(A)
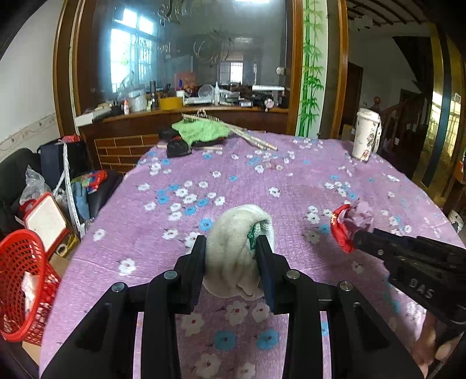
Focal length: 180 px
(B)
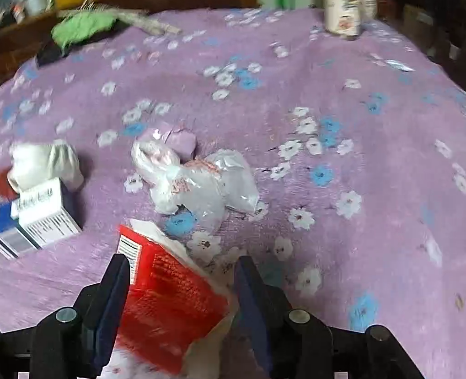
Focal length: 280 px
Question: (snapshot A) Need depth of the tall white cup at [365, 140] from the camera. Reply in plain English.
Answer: The tall white cup at [365, 140] has a depth from the camera of 18.5 inches.

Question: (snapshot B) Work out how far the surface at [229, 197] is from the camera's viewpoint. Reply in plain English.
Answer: Measured from the camera, the surface at [229, 197] is 7.4 inches away.

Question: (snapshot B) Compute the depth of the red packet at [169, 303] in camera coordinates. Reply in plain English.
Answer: Seen from the camera, the red packet at [169, 303] lies at a depth of 5.5 inches.

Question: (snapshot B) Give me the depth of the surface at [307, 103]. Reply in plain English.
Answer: The range from the camera to the surface at [307, 103] is 12.1 inches.

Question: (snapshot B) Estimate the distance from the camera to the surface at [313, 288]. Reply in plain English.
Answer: The camera depth at the surface at [313, 288] is 6.8 inches.

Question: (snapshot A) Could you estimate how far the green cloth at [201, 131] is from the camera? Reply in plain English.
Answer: From where the picture was taken, the green cloth at [201, 131] is about 19.2 inches away.

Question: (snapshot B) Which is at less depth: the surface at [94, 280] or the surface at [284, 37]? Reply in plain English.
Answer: In the depth comparison of the surface at [94, 280] and the surface at [284, 37], the closer one is the surface at [94, 280].

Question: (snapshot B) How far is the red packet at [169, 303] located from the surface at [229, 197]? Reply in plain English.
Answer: The actual distance between the red packet at [169, 303] and the surface at [229, 197] is close to 3.2 inches.

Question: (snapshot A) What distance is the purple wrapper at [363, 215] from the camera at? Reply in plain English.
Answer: The z-distance from the camera to the purple wrapper at [363, 215] is 5.6 inches.

